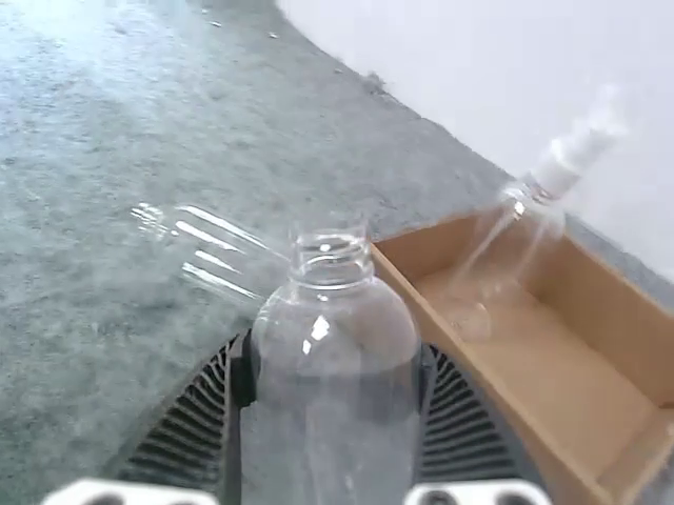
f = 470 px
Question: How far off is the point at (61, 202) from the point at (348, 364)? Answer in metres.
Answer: 0.255 m or so.

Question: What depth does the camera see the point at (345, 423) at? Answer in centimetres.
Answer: Looks like 12.0 cm.

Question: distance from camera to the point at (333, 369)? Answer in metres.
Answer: Close to 0.116 m.

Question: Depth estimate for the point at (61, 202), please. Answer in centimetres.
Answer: About 29.2 cm.

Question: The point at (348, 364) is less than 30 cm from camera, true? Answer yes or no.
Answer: Yes.

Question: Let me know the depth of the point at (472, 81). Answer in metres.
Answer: 0.506 m, roughly.

